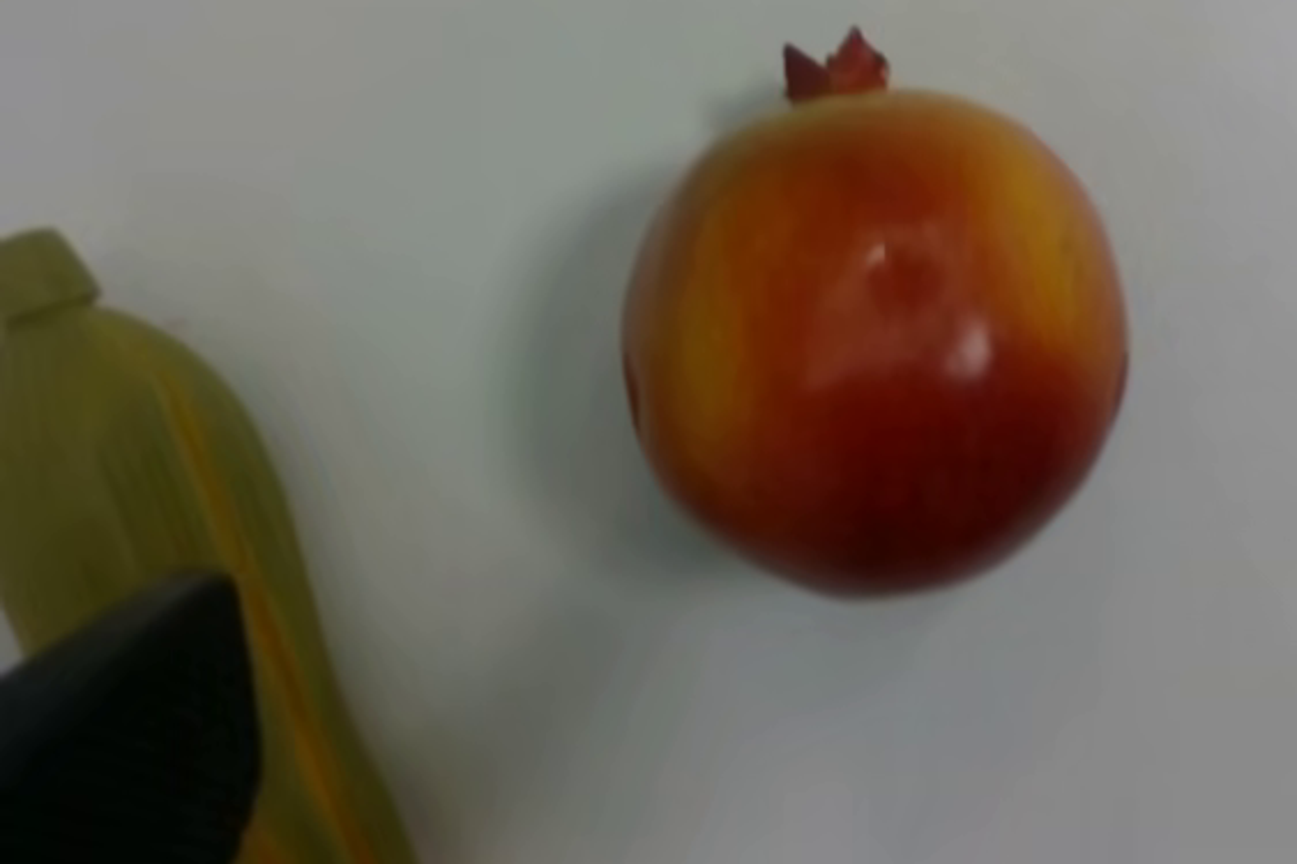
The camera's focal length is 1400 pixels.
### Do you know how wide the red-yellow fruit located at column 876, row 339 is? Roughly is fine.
3 inches, roughly.

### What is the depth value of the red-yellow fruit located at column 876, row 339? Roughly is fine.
Estimated at 7 inches.

